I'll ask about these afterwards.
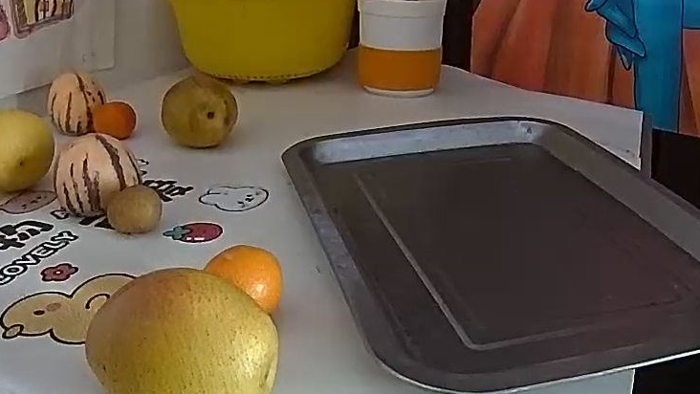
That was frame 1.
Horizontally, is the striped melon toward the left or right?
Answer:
left
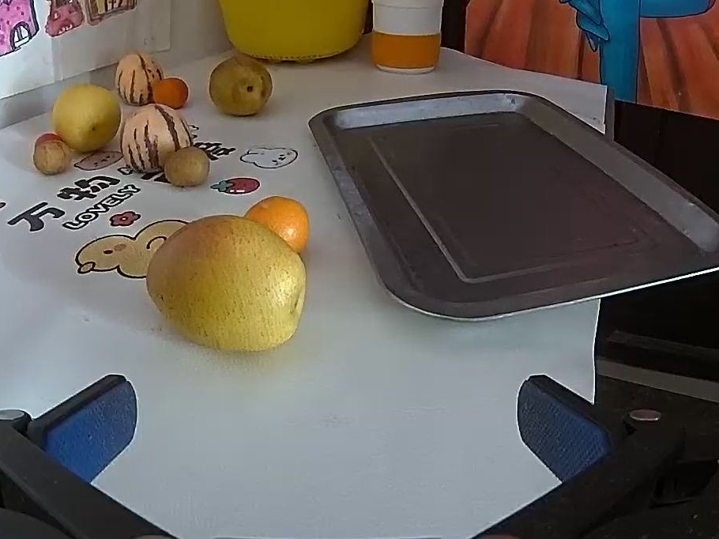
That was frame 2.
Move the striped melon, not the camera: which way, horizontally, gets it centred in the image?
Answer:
right
